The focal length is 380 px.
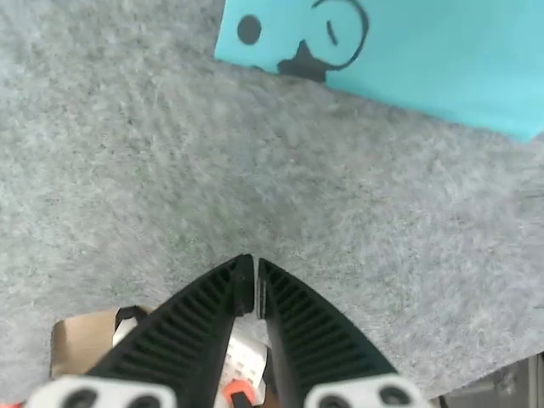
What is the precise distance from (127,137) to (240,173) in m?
0.060

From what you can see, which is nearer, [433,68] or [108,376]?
[108,376]

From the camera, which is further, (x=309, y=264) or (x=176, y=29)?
(x=309, y=264)

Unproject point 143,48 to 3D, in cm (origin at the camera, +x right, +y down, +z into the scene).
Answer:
(-6.3, -7.2, 17.8)

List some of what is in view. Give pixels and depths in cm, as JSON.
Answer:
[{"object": "teal shirt", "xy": [425, 52], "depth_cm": 15.7}]

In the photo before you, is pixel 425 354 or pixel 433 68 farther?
pixel 425 354

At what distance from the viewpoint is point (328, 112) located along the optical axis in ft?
0.615

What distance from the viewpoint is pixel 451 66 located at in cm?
15.8

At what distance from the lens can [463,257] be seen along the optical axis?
21.8cm

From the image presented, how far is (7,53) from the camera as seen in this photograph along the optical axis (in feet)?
0.594

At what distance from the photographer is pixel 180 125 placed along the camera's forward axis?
0.194 m

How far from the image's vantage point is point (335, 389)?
2.94 inches

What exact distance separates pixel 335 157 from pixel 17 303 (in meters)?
0.227

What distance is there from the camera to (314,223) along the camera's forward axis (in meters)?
0.212

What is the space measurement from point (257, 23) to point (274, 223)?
0.335 feet

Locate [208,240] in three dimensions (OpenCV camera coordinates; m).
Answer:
(-0.041, 0.020, 0.217)

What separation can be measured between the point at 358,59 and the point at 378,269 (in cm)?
11.9

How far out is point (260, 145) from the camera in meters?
0.196
